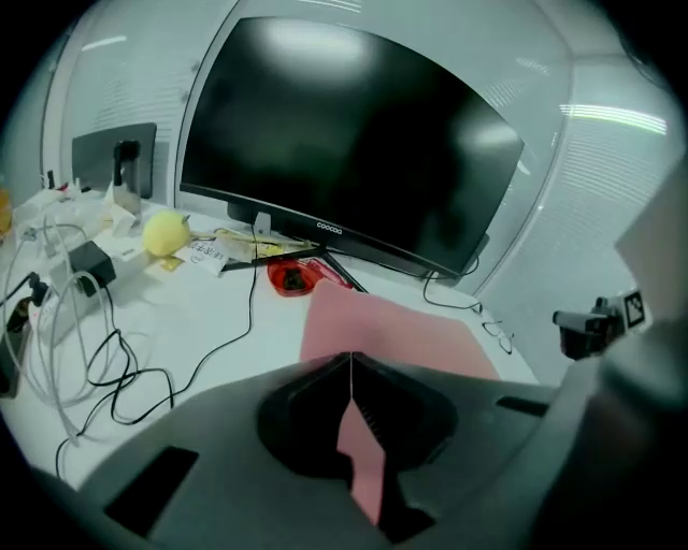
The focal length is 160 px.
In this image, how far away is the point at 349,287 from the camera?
1.080ft

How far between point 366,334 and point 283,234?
315mm

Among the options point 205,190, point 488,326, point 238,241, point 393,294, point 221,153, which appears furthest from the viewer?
point 488,326

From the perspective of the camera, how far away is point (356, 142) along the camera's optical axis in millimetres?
200

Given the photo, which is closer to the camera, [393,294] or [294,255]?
[294,255]

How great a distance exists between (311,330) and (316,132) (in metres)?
0.287

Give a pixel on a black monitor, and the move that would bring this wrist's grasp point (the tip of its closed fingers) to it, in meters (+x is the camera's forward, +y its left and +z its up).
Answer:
[345, 140], offset (0.088, 0.008, 0.251)

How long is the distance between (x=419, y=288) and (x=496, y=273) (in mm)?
473

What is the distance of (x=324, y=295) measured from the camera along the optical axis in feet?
0.935

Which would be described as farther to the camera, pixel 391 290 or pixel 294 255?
pixel 391 290

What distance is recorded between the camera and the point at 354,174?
22.6cm

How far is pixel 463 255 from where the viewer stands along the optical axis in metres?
0.307

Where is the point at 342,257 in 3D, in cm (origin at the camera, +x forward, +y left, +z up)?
(43.1, 0.9, 4.7)

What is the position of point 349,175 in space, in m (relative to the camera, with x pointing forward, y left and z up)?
(0.226, -0.006, 0.152)

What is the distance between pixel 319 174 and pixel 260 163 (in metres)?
0.096

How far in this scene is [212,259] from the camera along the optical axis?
0.232 metres

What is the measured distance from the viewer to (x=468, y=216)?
0.861 feet

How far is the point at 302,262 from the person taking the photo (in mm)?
321
